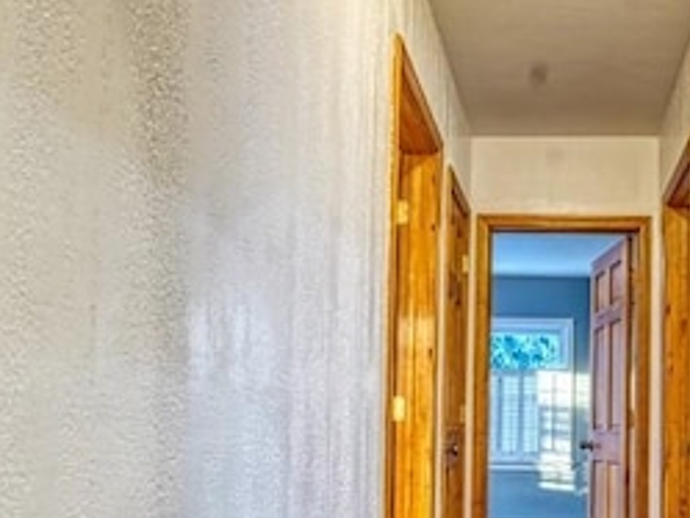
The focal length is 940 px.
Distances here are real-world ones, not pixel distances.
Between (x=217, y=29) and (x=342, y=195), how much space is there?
733mm

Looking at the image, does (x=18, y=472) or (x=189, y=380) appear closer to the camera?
(x=18, y=472)

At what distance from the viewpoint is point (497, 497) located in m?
8.90

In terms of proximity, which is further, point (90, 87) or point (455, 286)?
point (455, 286)

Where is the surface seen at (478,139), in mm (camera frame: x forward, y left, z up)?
(4579, -650, 567)

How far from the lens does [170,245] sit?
3.86 feet

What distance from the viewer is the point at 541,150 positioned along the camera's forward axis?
4.51 metres

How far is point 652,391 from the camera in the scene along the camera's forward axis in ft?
13.7

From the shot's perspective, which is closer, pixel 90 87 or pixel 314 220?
pixel 90 87

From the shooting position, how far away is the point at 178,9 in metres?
1.23

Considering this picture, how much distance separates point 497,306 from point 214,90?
313 inches

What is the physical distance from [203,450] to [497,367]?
825 centimetres

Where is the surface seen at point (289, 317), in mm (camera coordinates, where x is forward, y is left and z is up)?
(1649, 87, -103)

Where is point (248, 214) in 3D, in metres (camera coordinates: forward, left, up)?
(1.46, 0.13, 0.06)

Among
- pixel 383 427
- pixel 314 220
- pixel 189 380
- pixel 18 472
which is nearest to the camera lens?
pixel 18 472

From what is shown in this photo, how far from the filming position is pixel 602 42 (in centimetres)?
345

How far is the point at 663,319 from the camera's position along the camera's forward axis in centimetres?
414

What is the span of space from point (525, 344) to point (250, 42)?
7.98 m

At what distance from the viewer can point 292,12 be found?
5.65 feet

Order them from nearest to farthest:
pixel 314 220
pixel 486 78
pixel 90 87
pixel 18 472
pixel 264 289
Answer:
1. pixel 18 472
2. pixel 90 87
3. pixel 264 289
4. pixel 314 220
5. pixel 486 78

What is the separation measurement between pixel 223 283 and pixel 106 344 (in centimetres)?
35

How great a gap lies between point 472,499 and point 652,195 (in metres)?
1.69

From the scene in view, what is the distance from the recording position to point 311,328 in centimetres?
179
